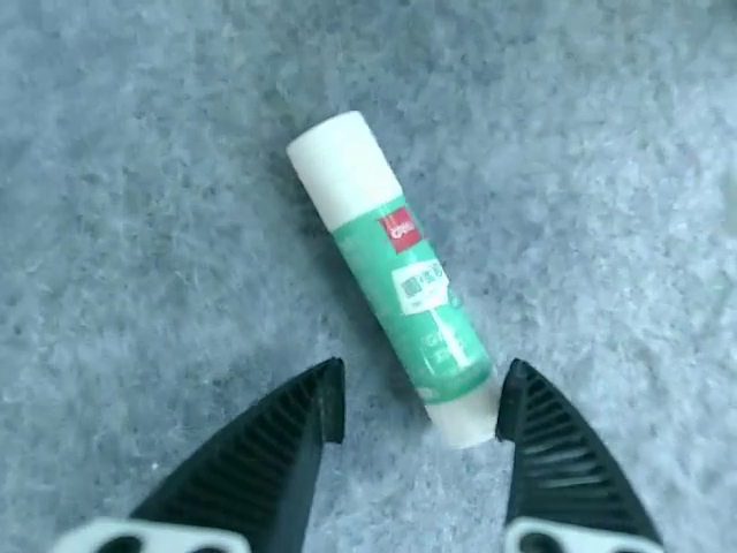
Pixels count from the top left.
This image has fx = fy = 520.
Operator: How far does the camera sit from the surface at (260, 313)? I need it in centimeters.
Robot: Its depth is about 13 cm.
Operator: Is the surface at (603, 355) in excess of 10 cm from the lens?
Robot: Yes
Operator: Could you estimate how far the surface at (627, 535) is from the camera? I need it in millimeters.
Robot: I'd say 76 mm.
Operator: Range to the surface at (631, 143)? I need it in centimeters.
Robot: The depth is 14 cm.
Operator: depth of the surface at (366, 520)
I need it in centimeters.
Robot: I'd estimate 13 cm.
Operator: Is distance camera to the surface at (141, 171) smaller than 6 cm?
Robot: No
